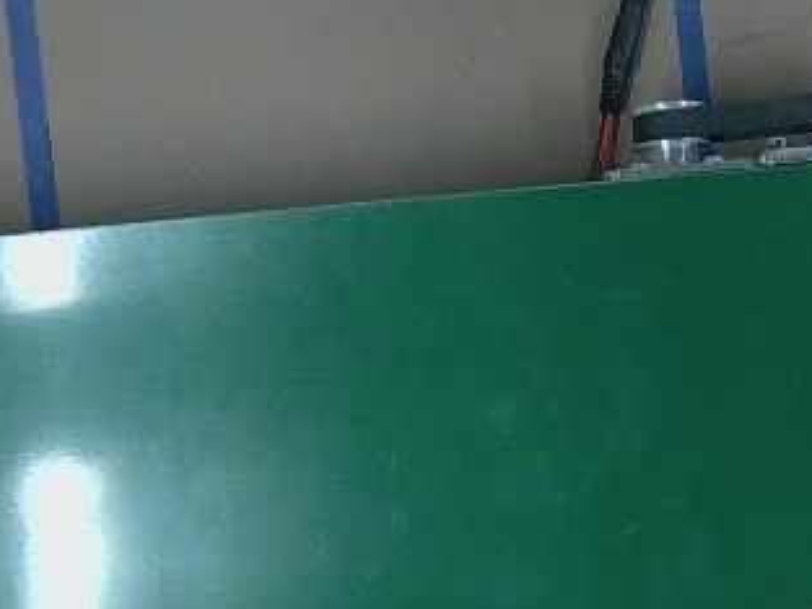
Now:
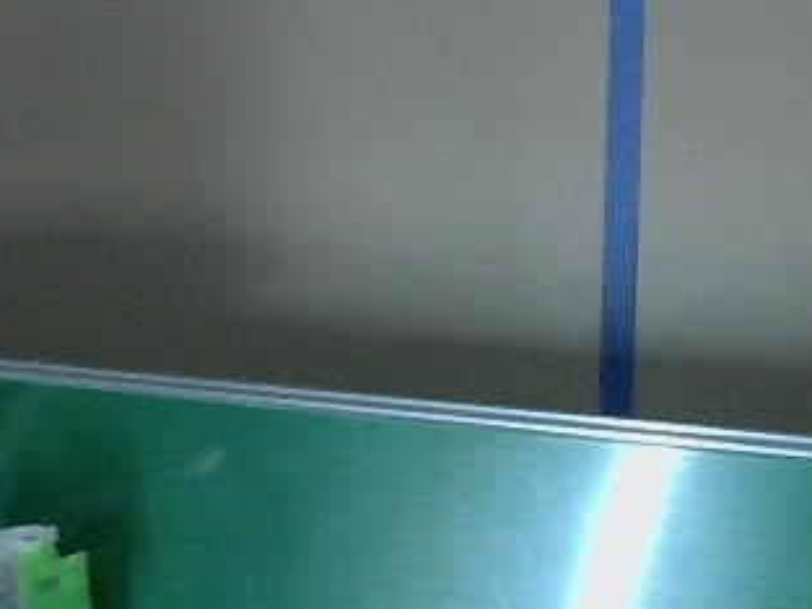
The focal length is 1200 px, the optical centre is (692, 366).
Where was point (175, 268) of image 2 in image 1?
out of view
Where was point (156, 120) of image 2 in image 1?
out of view
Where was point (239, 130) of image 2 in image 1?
out of view
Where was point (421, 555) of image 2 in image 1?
out of view
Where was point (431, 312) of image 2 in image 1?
out of view
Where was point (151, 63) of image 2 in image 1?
out of view
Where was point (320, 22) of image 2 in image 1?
out of view
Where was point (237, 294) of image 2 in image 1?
out of view
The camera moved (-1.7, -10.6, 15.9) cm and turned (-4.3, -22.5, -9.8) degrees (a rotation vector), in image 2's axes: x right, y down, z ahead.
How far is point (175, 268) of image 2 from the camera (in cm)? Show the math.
Match in image 1: out of view, so can't triangulate
Estimated depth ~ 36.9 cm
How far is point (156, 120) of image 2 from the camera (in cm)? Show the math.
Match in image 1: out of view, so can't triangulate
Estimated depth ~ 36.5 cm
